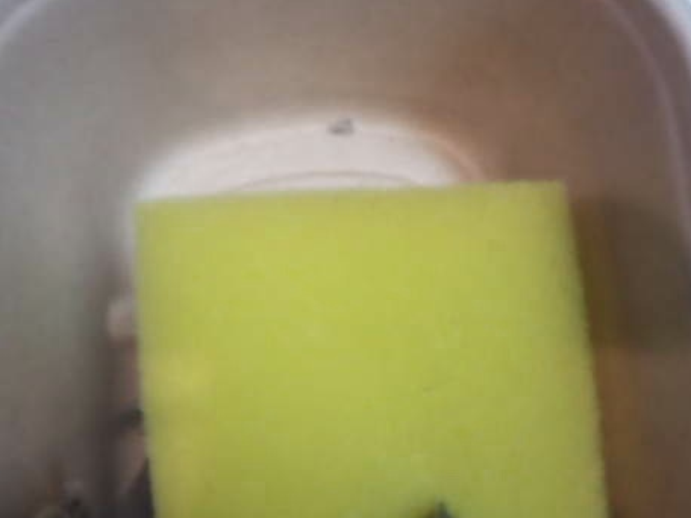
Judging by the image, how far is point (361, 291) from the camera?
100 millimetres

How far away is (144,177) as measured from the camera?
13.1cm

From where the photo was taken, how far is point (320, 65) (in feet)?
0.417

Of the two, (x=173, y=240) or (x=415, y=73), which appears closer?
(x=173, y=240)

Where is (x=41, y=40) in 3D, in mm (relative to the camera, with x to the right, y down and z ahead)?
(-47, -34, 105)

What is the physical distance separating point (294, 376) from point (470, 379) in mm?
25

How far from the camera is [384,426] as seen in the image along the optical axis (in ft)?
0.316

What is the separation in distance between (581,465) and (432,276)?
34mm

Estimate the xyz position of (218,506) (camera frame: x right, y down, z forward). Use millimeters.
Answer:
(-17, 34, 94)

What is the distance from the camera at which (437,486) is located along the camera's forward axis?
96mm

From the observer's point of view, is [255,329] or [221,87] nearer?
[255,329]

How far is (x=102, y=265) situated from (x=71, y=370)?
20 millimetres

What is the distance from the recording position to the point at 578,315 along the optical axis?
0.104 meters

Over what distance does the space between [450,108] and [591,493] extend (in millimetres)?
69

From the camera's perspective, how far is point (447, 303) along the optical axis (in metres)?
0.100

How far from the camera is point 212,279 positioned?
101 millimetres

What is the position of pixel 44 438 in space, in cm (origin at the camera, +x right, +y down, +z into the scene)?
(-5.0, 3.0, 11.3)

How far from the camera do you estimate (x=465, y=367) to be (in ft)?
0.324

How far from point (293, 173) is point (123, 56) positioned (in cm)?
3.8

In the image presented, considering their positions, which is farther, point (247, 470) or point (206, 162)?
point (206, 162)

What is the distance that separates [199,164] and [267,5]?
0.115 feet
